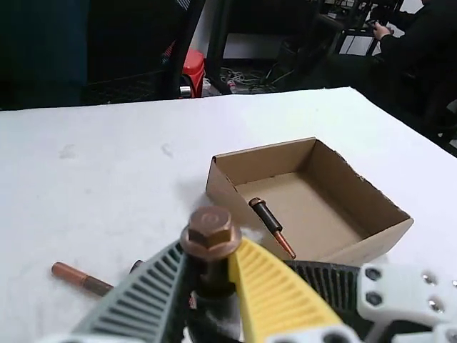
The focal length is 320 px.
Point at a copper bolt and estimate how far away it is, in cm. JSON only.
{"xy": [211, 236], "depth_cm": 10.9}
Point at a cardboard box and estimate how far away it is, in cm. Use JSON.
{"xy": [337, 219], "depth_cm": 39.1}
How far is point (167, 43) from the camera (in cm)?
61.8
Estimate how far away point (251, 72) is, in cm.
222.1
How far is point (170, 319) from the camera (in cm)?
8.4
